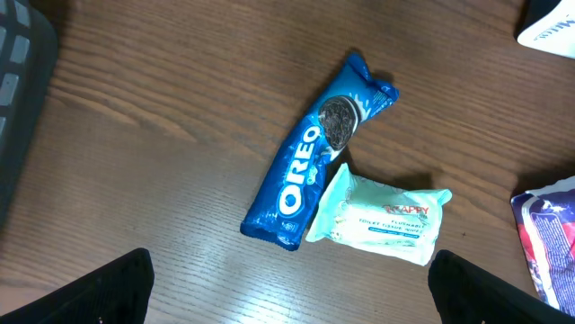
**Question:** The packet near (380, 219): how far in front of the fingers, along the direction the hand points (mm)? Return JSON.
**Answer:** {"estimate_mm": 142}

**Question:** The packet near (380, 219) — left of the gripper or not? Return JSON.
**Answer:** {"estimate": false}

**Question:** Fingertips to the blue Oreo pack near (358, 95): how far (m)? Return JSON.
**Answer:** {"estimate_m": 0.201}

